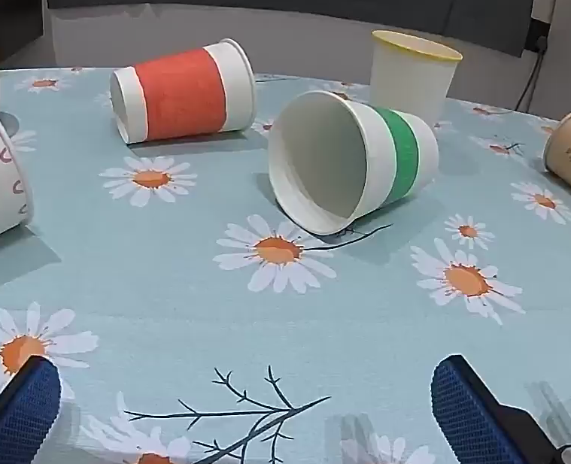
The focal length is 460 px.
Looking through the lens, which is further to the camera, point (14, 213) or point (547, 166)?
point (547, 166)

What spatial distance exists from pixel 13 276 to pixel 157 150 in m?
0.148

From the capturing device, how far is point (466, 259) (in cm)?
25.6

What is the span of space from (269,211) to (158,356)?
11.9 centimetres

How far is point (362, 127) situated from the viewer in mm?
214

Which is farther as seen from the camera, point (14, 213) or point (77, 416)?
point (14, 213)

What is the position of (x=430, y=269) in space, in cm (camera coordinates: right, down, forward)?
(7.9, 2.0, 24.3)

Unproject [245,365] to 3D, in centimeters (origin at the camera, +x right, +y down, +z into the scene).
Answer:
(-1.5, 5.1, 17.3)

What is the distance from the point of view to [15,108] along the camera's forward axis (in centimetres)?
34.4

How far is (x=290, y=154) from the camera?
266 mm

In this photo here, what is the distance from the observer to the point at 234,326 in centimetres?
18.9

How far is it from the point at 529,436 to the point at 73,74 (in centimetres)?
49.3

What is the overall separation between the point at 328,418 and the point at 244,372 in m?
0.036

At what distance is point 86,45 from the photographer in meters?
0.911

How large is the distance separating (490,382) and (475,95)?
1081 millimetres

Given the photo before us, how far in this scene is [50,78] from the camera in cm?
41.7

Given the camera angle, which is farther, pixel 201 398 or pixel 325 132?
pixel 325 132

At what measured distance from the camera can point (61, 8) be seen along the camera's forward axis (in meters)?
0.853

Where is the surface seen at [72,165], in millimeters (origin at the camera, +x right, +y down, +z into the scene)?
(-138, -44, 278)

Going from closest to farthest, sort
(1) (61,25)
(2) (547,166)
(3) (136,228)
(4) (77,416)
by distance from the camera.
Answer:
(4) (77,416) < (3) (136,228) < (2) (547,166) < (1) (61,25)

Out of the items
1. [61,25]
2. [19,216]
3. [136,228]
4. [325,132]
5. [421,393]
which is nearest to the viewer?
[421,393]

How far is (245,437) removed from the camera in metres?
0.147
